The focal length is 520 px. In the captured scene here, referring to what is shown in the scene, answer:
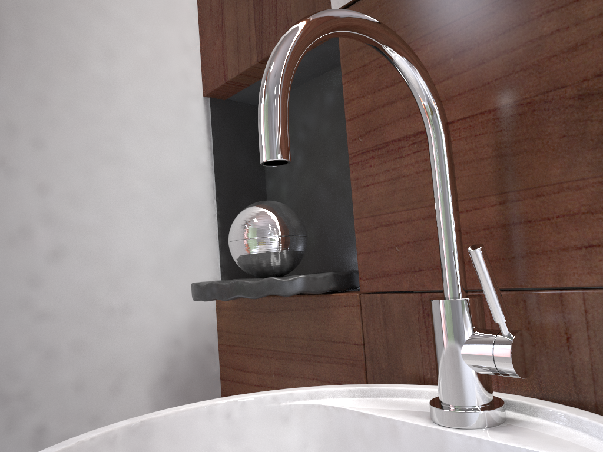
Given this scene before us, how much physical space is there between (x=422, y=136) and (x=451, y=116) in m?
0.04

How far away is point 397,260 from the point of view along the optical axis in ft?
1.73

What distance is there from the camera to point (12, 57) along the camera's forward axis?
2.19ft

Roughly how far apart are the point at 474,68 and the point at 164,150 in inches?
19.1

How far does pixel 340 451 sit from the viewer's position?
18.8 inches

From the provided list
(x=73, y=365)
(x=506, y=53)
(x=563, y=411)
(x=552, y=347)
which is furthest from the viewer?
(x=73, y=365)

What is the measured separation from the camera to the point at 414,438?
1.35 ft

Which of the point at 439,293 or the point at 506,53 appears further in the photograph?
the point at 439,293

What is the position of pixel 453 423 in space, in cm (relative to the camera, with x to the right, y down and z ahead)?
(11, 15, 39)

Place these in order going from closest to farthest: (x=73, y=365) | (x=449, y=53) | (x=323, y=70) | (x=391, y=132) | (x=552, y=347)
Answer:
1. (x=552, y=347)
2. (x=449, y=53)
3. (x=391, y=132)
4. (x=73, y=365)
5. (x=323, y=70)

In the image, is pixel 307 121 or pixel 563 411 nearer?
pixel 563 411

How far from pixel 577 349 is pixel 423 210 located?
18cm

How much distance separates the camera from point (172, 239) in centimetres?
78

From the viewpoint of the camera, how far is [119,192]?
734 millimetres

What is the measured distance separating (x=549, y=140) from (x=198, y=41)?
61 centimetres

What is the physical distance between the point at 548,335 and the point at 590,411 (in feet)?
0.19

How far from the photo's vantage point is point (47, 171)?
678mm

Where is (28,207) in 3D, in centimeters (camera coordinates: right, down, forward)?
(-34, -2, 66)

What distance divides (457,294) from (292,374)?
0.31 m

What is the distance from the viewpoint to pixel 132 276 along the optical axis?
2.40 feet

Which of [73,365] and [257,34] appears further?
[257,34]

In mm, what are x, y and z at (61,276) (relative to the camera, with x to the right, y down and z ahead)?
(-310, 65, 674)

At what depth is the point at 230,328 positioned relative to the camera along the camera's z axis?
30.6 inches
